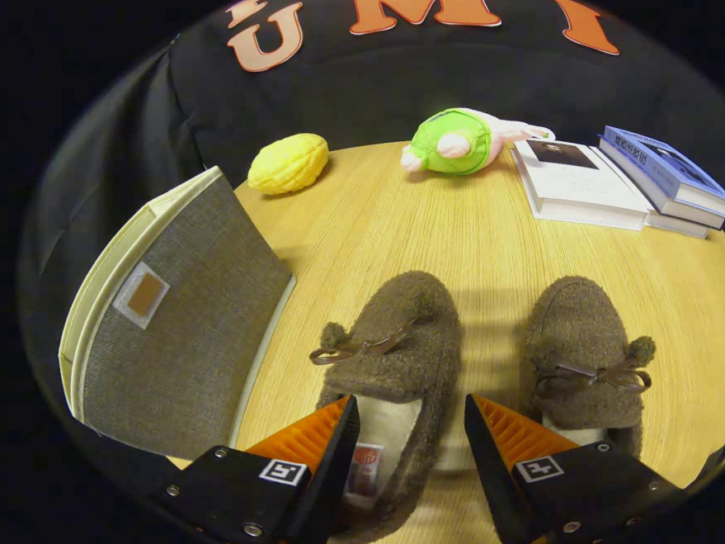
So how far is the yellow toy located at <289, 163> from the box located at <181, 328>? 15.3 inches
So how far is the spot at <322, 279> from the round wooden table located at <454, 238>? 6.6 inches
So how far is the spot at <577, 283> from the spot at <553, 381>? 3.4 inches
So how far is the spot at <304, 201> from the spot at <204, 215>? 12.0 inches
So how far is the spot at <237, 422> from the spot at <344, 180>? 18.8 inches
